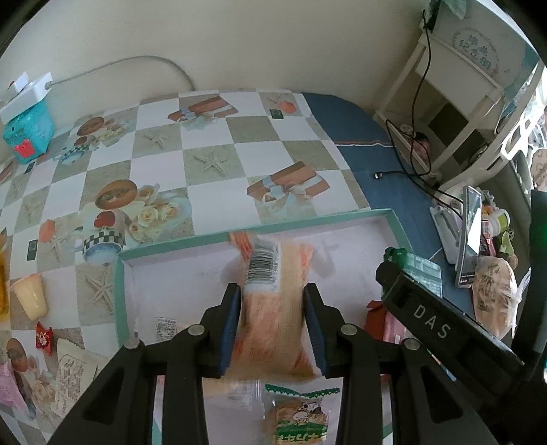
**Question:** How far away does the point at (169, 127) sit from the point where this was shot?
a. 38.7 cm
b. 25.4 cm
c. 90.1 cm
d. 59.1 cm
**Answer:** b

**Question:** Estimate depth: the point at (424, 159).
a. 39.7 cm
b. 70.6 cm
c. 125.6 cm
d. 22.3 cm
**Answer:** a

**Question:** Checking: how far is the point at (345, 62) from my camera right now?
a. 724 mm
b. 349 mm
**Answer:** b

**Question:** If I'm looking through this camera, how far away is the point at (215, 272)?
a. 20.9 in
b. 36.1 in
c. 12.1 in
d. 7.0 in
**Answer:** d

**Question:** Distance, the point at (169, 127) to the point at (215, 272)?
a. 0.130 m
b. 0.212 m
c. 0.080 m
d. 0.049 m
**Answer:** b

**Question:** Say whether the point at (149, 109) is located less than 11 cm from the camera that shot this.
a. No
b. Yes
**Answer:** a

